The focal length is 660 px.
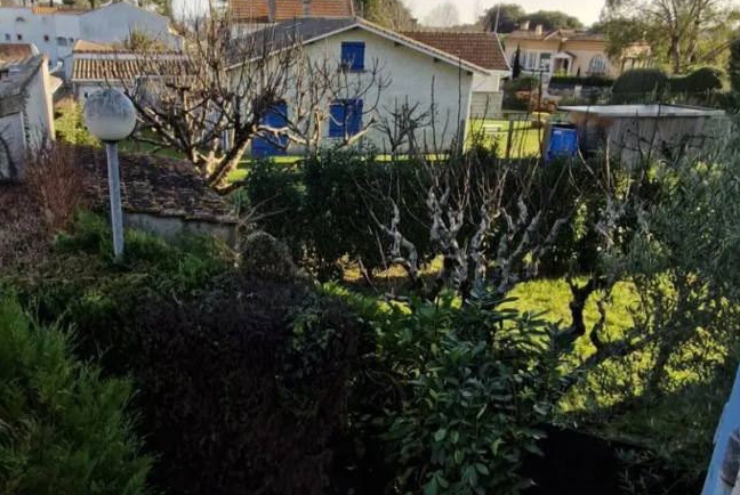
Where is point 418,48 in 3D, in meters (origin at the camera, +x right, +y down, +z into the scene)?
(1.76, -7.86, 27.91)

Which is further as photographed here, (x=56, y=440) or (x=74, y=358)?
(x=74, y=358)

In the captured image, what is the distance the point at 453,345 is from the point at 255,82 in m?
11.5

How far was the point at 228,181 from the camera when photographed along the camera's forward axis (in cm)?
1660

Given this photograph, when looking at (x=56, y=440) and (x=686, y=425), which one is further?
(x=686, y=425)

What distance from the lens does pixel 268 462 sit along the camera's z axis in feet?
14.1

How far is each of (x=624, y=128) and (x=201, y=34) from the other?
30.0ft

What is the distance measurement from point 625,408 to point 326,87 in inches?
468

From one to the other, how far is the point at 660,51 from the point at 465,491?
49.7 meters

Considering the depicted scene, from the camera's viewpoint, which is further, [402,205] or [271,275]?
[402,205]

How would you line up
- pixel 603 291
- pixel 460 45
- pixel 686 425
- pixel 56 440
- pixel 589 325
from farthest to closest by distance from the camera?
pixel 460 45, pixel 589 325, pixel 603 291, pixel 686 425, pixel 56 440

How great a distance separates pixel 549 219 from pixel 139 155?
6986 millimetres

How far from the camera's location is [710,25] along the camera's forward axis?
150ft

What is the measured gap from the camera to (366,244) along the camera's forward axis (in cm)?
1164

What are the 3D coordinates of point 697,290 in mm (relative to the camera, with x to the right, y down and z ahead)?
(2263, 329, 4940)

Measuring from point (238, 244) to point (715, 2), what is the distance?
47.6 metres

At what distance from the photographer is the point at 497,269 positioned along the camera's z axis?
851 cm

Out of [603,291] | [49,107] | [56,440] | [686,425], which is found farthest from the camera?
[49,107]

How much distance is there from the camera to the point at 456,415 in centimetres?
383

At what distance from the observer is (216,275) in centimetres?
492

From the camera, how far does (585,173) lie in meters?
10.9

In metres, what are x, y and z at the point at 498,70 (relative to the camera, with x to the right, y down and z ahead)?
(5.87, -8.26, 33.46)

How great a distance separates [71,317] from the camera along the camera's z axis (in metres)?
4.42
